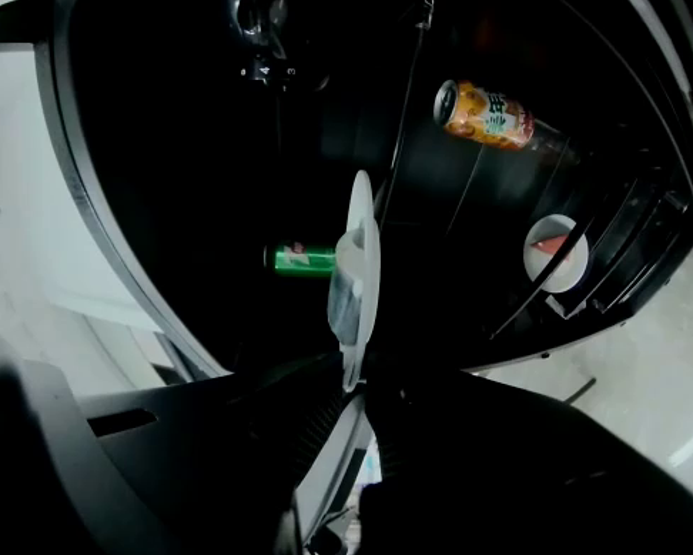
<question>Point to a green can. Not visible? Then just say 'skip'.</question>
<answer>x=301, y=258</answer>
